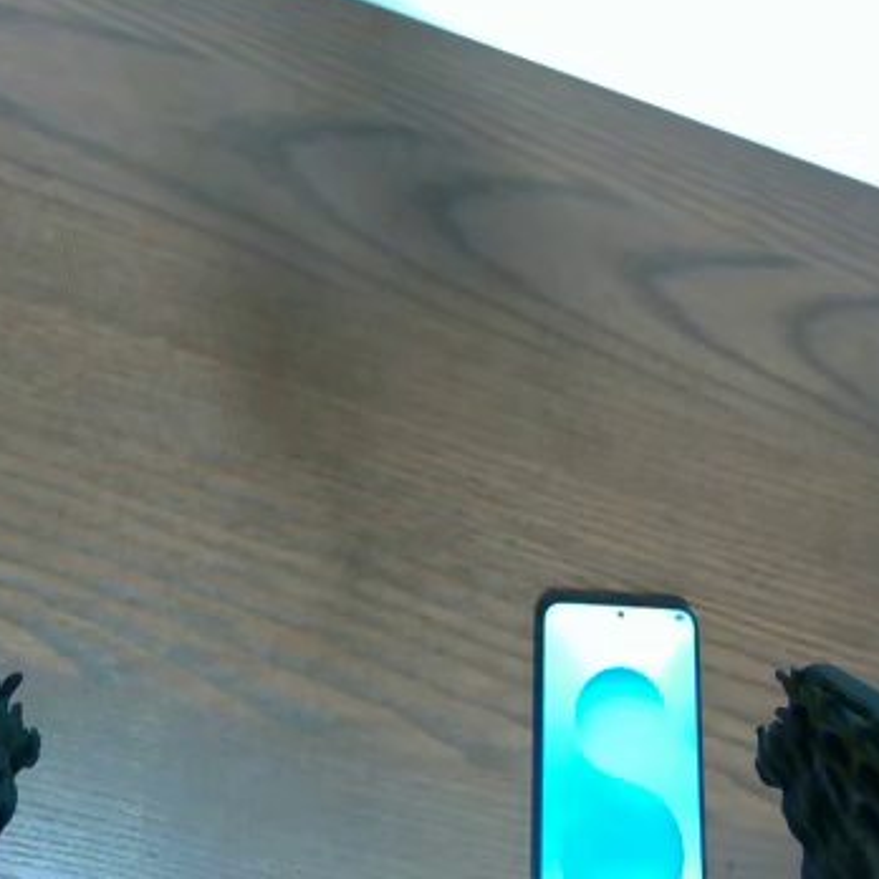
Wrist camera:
[request] The distance from the gripper fingertips to the phone at x=620, y=801 is what?
(1) 29.8 cm (2) 20.1 cm
[reply] 1
